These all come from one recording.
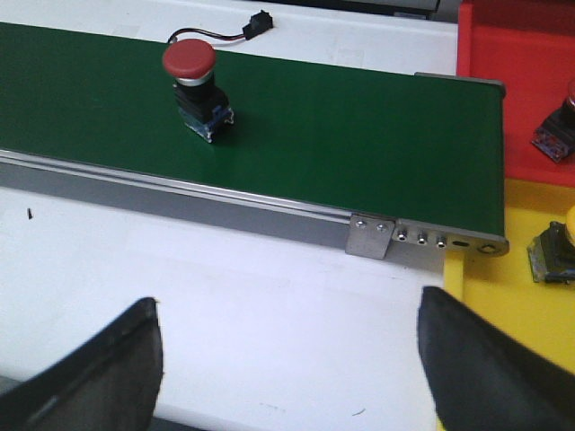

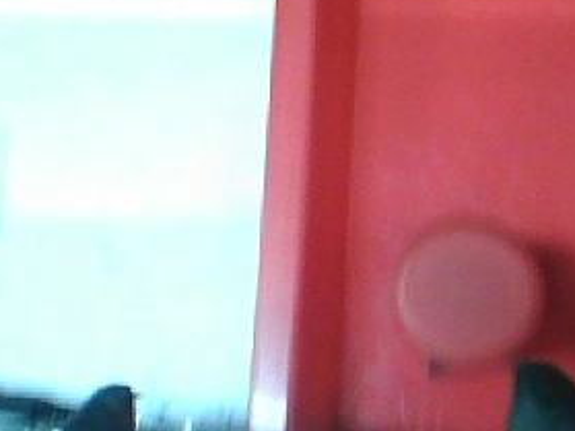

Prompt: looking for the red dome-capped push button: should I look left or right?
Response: Right.

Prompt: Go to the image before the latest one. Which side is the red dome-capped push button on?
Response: Left.

